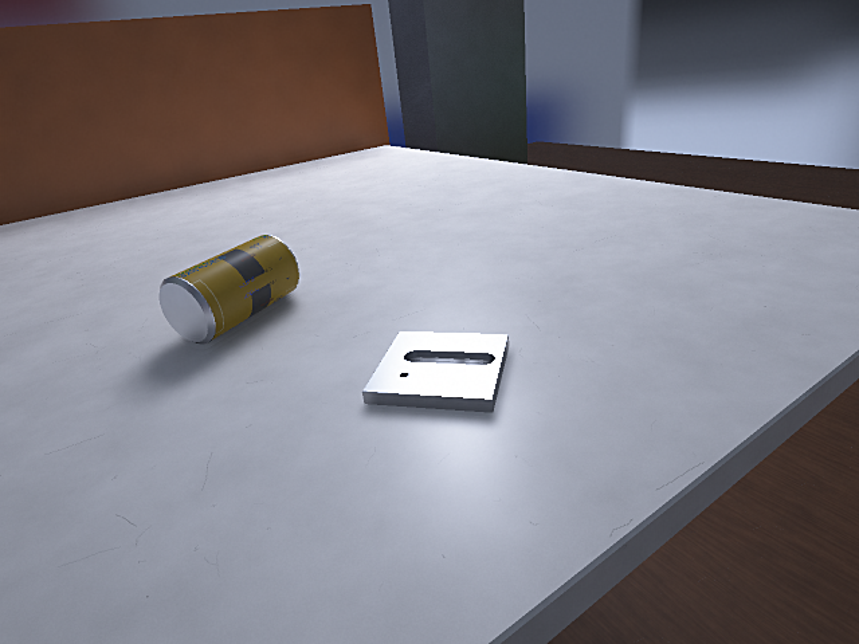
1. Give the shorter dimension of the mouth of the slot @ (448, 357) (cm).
1.8
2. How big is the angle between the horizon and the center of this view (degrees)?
27
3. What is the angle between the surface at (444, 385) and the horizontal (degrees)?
0
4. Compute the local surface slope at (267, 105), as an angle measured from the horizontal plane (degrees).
90
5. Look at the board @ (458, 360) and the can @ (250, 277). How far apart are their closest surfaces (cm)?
15.1
